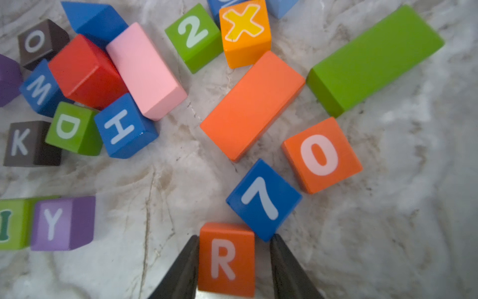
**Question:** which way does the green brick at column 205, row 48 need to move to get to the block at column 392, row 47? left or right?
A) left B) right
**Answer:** B)

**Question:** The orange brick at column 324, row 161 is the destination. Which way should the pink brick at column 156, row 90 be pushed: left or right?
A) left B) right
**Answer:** B)

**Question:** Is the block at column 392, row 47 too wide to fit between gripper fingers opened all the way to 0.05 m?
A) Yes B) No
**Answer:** B)

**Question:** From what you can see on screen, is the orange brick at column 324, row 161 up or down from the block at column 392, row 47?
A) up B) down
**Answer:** B)

